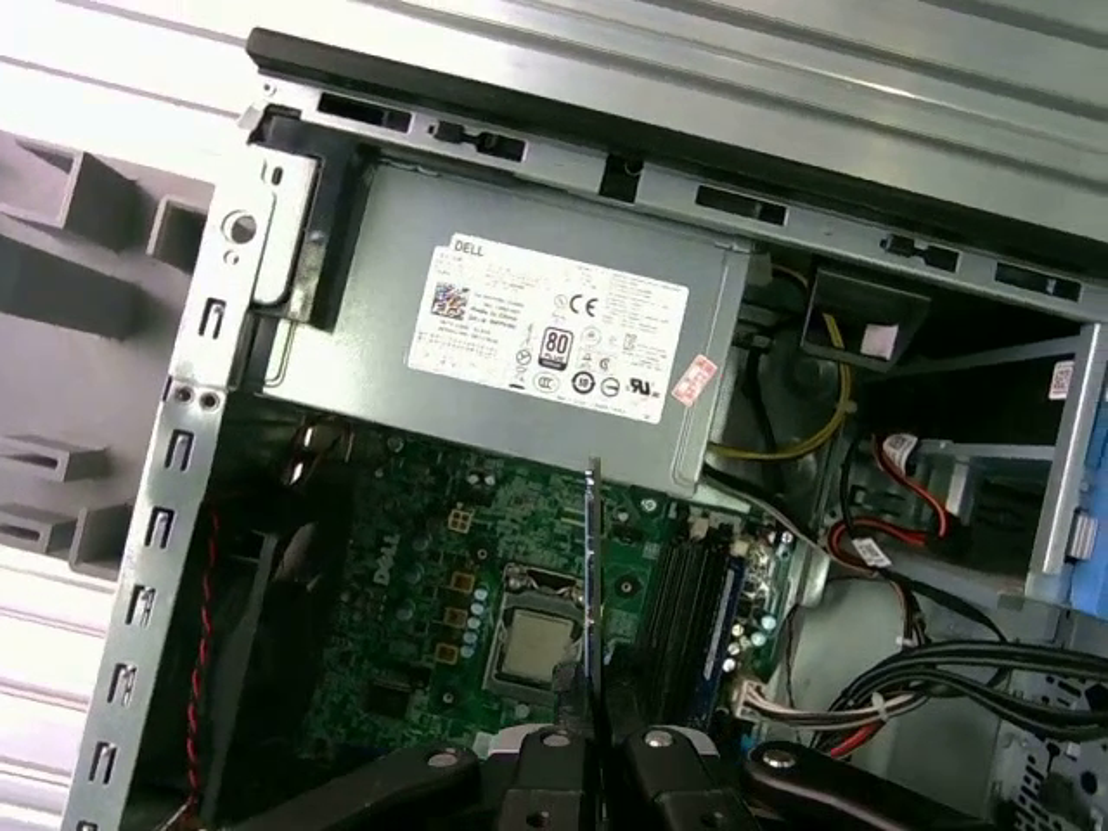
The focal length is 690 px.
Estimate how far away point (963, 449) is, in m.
0.262
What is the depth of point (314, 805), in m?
0.090
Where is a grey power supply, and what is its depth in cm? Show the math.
Pixel: (537, 324)
Edge pixels: (350, 279), (715, 368)
Apparent size = √((715 − 350)² + (368 − 279)²) = 376 px
Actual size ≈ 11.3 cm
Depth = focal length × actual size / apparent size = 690 × 11.3 / 376 = 20.7 cm
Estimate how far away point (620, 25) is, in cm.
36.5
